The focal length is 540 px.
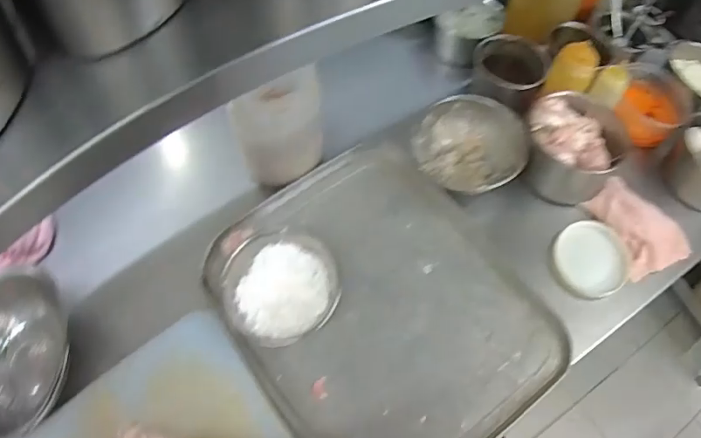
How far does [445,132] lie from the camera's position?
2.714 ft

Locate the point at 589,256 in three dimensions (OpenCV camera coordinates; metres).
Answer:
(0.347, 0.050, 0.728)

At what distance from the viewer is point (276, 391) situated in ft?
2.139

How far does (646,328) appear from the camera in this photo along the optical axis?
150.2 cm

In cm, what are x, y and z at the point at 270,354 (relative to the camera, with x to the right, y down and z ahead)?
(-10.9, 17.0, 68.4)

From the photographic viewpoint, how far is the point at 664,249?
2.333ft

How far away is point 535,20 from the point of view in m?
0.874

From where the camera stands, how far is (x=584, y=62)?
29.12 inches

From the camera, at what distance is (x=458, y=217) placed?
765 mm

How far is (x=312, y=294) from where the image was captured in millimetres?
692

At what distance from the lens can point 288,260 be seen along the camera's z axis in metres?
0.716

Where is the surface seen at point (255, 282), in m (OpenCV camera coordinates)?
(-0.128, 0.079, 0.707)
